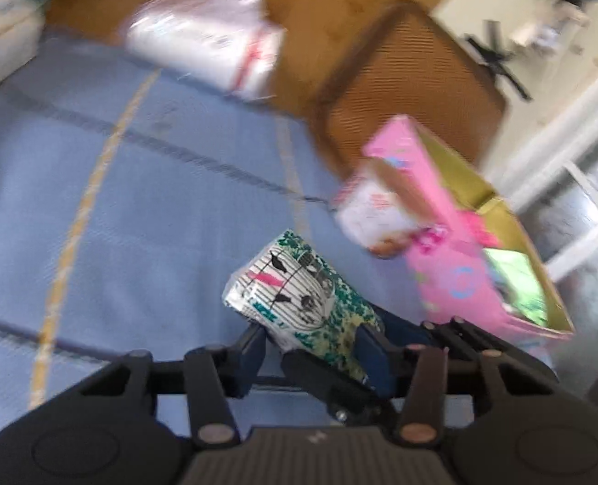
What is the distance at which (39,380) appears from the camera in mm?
104

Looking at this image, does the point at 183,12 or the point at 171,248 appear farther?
the point at 183,12

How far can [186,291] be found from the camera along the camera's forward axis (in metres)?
0.18

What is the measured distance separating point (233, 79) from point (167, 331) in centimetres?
26.8

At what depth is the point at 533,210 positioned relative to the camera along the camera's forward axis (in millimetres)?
650

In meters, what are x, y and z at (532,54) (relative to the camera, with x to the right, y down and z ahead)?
(0.397, -0.331, 0.424)

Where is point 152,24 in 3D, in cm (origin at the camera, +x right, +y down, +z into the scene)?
(-15.3, -22.5, 27.6)

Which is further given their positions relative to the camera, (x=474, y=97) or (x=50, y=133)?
(x=474, y=97)

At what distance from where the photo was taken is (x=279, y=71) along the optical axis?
1.418ft

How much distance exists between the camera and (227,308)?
7.29 inches

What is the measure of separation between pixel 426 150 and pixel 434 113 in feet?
0.25

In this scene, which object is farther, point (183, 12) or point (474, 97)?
point (474, 97)

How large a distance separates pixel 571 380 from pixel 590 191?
40.0cm

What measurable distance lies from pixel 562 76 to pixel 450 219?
55.8 cm

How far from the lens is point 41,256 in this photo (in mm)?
136

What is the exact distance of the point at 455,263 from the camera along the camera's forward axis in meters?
0.28

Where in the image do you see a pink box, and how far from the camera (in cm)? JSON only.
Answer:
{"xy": [455, 267], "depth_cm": 28.3}

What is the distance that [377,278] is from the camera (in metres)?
0.28

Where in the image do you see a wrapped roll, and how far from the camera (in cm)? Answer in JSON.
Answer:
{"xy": [212, 47], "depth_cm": 29.7}

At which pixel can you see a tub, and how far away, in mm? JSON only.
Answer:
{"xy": [373, 216], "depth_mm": 286}
